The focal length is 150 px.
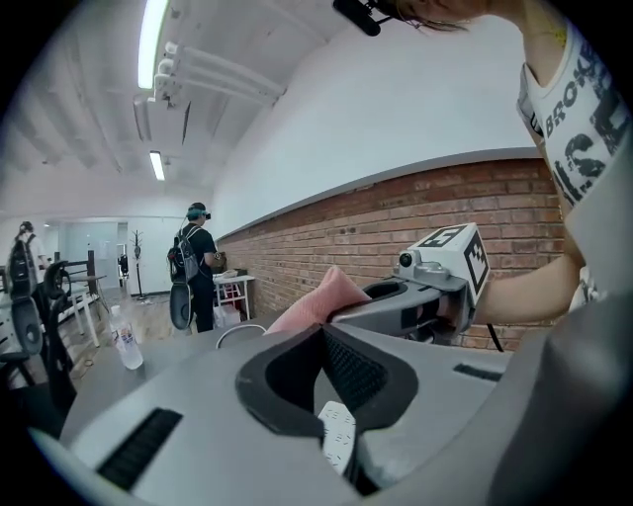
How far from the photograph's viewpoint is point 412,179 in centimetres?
60.5

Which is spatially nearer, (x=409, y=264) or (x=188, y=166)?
(x=409, y=264)

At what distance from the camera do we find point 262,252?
5.650 ft

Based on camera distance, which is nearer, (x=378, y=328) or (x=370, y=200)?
(x=378, y=328)

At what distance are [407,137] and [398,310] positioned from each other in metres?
0.743

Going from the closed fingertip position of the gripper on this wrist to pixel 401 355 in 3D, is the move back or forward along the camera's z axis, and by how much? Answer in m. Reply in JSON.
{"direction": "back", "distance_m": 0.052}

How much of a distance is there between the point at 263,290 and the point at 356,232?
1394 millimetres

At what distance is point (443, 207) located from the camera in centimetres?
52.6

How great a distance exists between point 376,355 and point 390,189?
0.807m

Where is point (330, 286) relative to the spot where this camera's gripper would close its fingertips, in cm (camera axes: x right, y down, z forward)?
(0.3, -2.7, 0.2)

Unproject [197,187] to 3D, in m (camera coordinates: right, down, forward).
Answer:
(-3.542, -1.908, 3.546)

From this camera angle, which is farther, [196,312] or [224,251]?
[224,251]

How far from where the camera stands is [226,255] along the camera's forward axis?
3088mm

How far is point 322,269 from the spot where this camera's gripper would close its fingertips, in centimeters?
94.6

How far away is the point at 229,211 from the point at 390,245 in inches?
99.50

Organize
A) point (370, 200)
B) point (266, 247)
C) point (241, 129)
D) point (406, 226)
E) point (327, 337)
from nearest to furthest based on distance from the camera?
point (327, 337), point (406, 226), point (370, 200), point (266, 247), point (241, 129)

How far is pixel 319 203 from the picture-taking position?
3.392 feet

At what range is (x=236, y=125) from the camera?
1866 mm

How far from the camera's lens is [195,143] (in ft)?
6.689

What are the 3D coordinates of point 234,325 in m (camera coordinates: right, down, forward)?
(-0.390, 0.356, 0.619)

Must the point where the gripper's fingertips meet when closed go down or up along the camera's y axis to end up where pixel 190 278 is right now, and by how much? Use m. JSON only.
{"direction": "down", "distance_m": 0.197}

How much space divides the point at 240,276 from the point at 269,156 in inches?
63.68

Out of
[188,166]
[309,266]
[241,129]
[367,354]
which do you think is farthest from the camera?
[188,166]

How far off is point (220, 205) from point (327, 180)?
3163mm

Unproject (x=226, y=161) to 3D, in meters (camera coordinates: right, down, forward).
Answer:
(-2.064, -2.050, 2.799)

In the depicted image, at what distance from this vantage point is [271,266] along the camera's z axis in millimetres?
1579

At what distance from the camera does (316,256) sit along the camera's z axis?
3.565 ft
